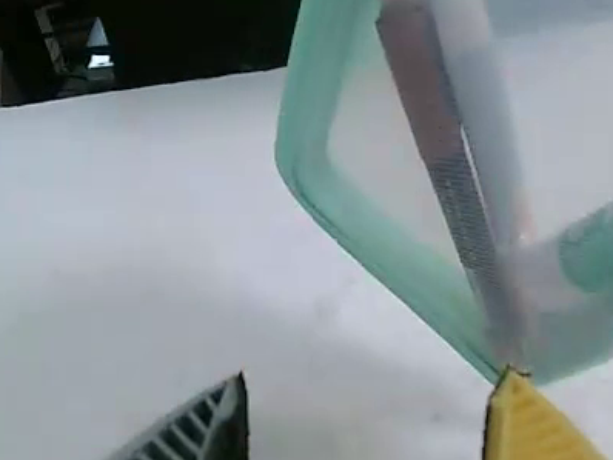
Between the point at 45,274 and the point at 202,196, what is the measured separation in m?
0.094

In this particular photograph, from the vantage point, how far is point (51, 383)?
29.9 cm

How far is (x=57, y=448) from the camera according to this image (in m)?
0.275

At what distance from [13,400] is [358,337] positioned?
15.2 cm

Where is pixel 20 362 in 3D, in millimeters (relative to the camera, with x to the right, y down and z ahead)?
(-128, 59, 307)

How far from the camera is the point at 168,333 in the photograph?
0.317m

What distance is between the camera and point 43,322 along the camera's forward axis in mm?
325

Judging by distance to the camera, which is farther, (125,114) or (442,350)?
(125,114)

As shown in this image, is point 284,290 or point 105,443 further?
point 284,290

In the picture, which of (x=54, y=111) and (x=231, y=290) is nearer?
(x=231, y=290)

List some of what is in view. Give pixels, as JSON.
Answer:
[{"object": "grey pen", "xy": [448, 156]}]

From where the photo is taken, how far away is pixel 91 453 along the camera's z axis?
27.3 cm

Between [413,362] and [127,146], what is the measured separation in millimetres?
227

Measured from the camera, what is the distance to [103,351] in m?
0.311

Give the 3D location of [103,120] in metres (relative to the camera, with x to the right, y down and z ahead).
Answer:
(-0.129, -0.070, 0.444)

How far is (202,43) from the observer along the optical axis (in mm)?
637

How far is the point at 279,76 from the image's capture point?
476mm

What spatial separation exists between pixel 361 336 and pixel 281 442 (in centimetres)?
6.4
